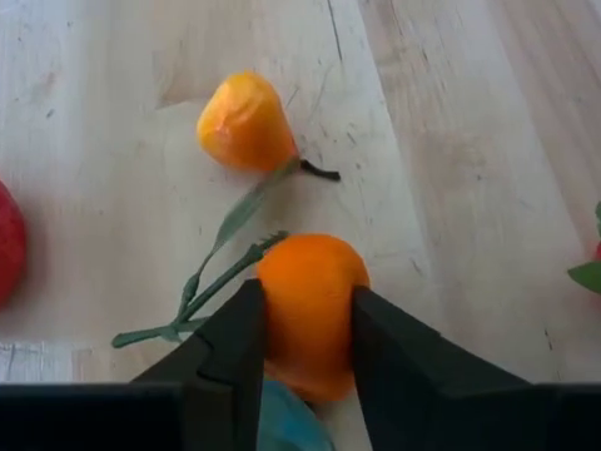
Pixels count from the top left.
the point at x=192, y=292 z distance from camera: 144 mm
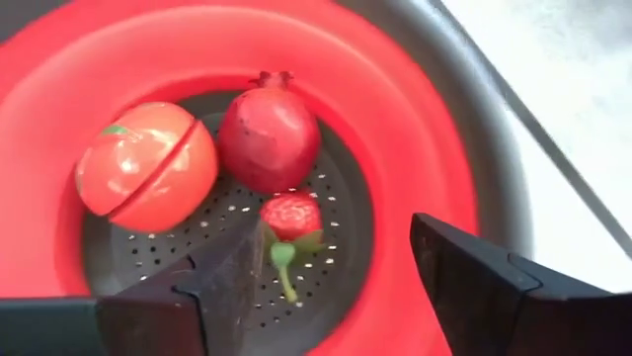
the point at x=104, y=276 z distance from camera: 145 mm
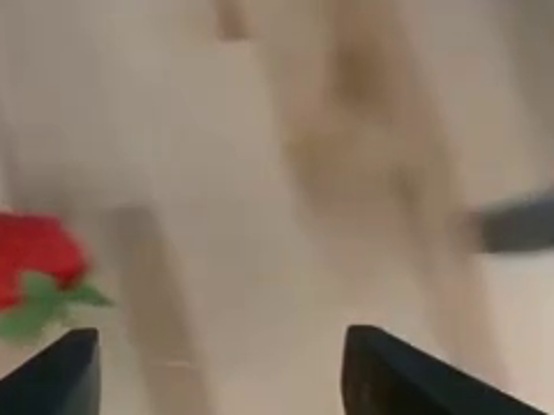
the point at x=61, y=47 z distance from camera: 230 mm
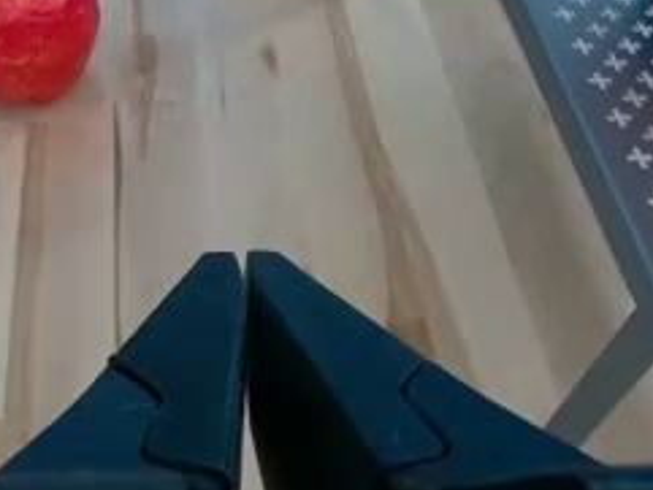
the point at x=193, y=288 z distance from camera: 93 mm
